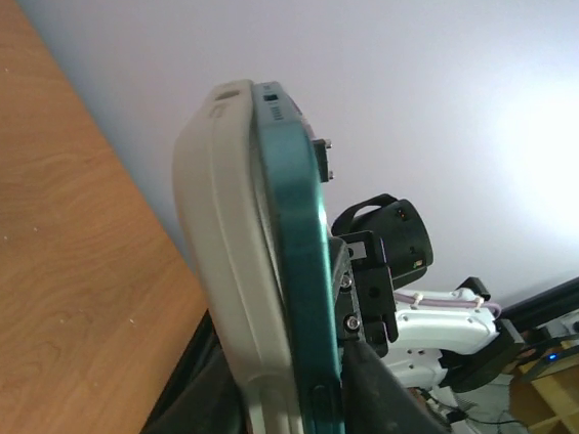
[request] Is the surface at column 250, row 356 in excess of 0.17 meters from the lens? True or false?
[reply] false
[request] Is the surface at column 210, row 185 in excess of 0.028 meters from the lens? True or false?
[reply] true
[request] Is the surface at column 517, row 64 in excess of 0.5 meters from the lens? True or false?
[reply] true
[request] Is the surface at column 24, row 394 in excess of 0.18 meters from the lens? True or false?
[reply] true
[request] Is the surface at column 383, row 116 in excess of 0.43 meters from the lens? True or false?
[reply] true
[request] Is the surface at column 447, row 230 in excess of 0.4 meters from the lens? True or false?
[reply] true
